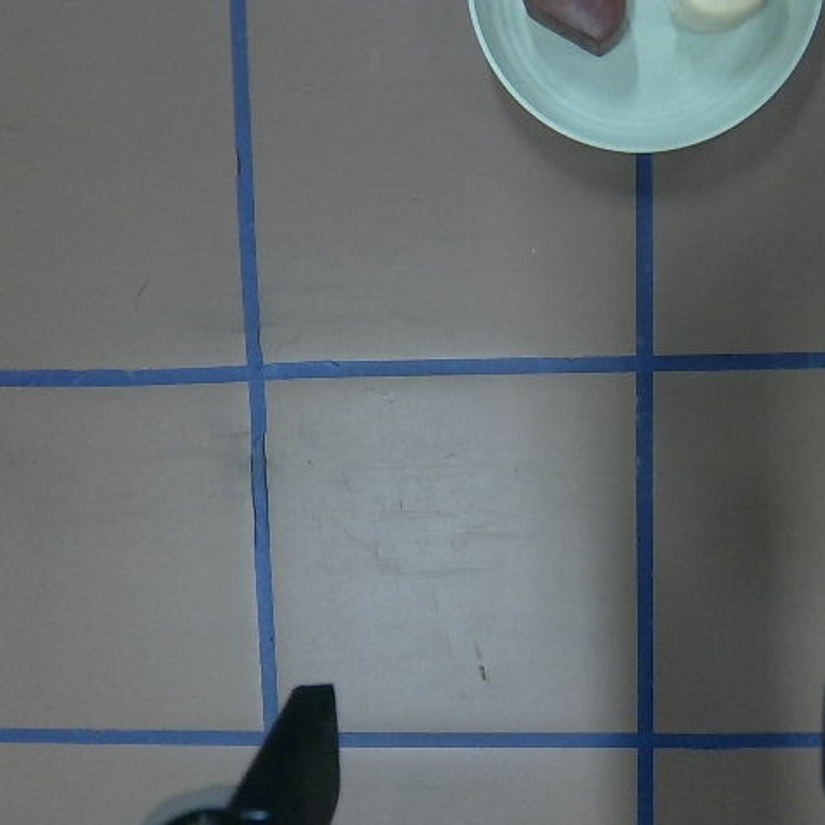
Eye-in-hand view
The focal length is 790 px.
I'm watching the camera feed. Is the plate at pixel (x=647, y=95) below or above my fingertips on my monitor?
The plate at pixel (x=647, y=95) appears above the fingertips in the photo.
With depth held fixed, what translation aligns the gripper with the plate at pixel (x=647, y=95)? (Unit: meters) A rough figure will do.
That's 0.07 metres to the right and 0.21 metres up.
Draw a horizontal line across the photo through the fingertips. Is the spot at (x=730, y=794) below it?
Yes.
